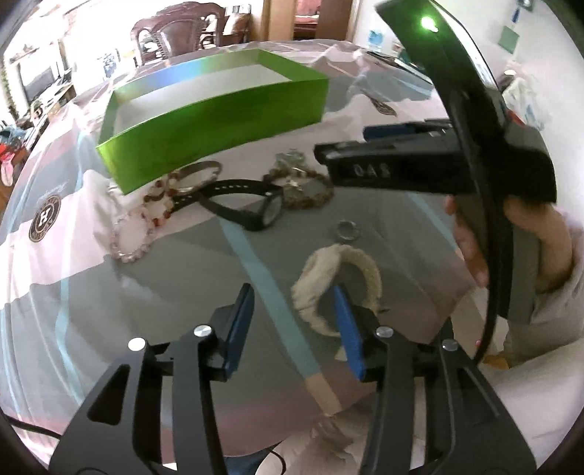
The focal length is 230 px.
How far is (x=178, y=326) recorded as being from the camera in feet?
0.481

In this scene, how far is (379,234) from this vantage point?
20.6cm

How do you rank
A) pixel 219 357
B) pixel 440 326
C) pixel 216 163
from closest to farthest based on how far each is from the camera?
pixel 219 357 → pixel 440 326 → pixel 216 163

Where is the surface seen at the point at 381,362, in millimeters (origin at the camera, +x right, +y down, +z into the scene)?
(30, 42, 64)

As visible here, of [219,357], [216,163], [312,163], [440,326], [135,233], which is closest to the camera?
[219,357]

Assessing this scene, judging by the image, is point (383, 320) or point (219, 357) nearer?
point (219, 357)

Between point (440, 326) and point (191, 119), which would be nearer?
point (440, 326)

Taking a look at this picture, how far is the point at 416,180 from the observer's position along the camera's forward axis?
0.308 feet

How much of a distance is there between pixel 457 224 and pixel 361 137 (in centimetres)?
20.0

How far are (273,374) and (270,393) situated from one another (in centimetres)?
1.5

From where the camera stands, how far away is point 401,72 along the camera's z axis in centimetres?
50.7

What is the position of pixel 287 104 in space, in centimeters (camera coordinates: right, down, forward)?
(-0.5, -15.9, 23.8)

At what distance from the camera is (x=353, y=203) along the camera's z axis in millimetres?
223

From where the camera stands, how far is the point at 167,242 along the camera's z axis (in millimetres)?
182

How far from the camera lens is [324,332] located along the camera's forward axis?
0.490 ft

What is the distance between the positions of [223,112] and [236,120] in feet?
0.064

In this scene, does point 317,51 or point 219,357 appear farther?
point 317,51

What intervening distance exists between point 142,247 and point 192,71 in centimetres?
31.8

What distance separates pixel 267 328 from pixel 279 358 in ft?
0.078

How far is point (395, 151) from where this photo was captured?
0.095m

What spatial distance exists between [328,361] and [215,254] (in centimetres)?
12.3

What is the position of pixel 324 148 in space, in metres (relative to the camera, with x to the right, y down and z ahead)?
(0.026, -0.070, 0.169)

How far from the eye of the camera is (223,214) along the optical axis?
0.190 m
